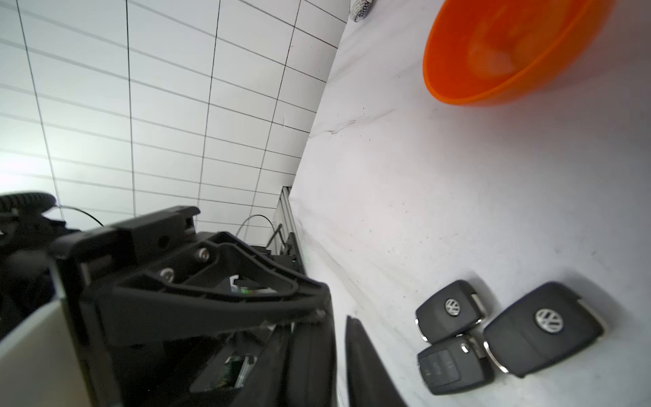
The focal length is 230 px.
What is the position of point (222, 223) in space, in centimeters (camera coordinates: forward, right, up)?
(80.0, -32.7, -6.6)

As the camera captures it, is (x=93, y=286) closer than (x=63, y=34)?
Yes

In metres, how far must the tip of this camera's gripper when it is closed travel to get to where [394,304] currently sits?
0.209

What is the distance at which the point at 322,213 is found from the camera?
1.604 ft

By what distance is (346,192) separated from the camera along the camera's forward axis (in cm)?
41.3

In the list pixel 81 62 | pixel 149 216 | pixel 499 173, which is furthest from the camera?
pixel 81 62

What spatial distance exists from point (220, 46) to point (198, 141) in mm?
233

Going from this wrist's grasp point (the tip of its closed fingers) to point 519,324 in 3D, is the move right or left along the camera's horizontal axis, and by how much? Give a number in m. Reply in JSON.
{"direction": "right", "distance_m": 0.137}

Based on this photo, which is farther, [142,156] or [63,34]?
[142,156]

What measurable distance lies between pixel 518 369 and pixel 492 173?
135mm

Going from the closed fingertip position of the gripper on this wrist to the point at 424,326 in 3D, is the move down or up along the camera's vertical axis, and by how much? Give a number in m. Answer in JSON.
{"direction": "down", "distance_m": 0.058}

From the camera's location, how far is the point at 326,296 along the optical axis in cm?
9.1

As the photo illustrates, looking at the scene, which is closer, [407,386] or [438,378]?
[438,378]

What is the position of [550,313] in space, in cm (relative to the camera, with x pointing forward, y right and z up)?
(14.0, 14.5, -6.4)

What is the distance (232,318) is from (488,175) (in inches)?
8.80

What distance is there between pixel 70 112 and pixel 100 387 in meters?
0.716

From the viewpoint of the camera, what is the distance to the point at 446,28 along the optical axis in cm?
19.9

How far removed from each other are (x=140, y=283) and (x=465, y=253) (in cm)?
23.6

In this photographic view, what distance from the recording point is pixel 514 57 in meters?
0.184

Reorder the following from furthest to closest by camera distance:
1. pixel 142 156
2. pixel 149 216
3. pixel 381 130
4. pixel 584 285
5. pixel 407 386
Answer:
pixel 142 156
pixel 381 130
pixel 407 386
pixel 584 285
pixel 149 216

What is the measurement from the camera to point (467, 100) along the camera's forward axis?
0.163 metres

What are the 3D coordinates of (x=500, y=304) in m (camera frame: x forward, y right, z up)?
(0.177, 0.144, -0.074)

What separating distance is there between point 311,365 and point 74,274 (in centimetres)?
9.4

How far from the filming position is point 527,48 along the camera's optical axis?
176 millimetres

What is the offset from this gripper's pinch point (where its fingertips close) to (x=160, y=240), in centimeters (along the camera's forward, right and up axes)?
(1.5, -7.6, 3.4)

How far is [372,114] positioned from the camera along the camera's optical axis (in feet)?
1.224

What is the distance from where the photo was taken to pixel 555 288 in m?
0.141
